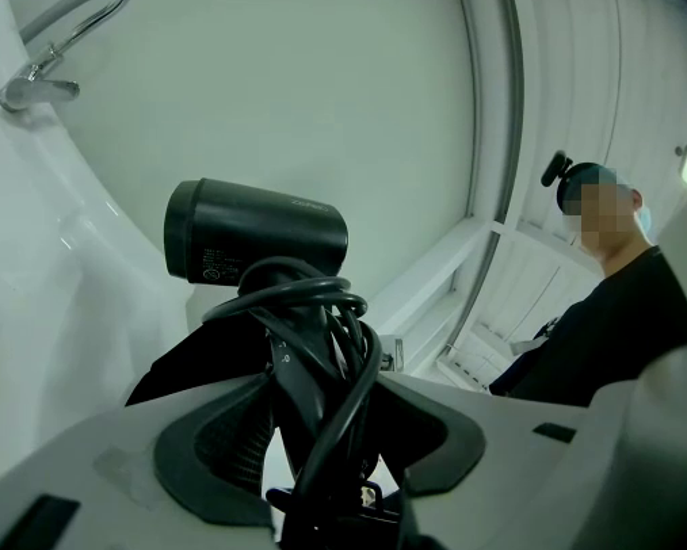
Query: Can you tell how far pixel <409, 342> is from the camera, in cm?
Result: approximately 198.3 cm
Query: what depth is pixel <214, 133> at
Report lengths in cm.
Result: approximately 36.2 cm
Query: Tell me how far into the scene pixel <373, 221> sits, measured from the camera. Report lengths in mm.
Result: approximately 892 mm
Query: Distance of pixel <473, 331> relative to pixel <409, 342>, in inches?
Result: approximately 51.9 in
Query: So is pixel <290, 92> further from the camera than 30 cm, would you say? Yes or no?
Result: yes
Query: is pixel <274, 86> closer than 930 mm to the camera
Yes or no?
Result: yes
